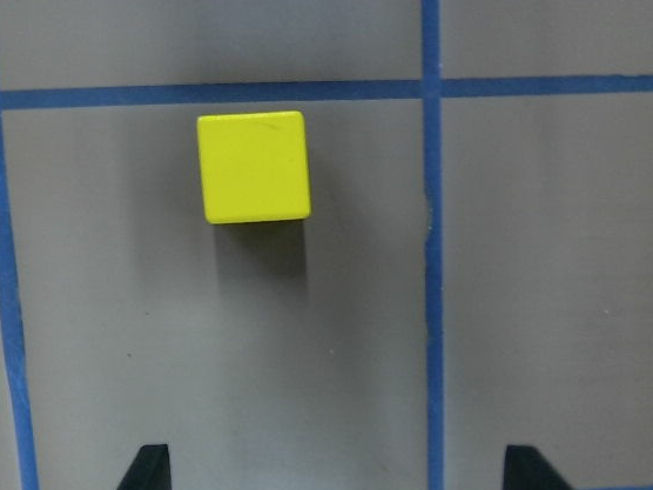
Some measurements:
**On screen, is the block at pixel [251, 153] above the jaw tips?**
Yes

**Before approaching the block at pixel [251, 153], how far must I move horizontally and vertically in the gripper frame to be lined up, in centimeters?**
Left: 3.0 centimeters and up: 7.6 centimeters

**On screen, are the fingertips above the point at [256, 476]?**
Yes

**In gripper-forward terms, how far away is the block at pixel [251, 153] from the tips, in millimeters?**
113 millimeters

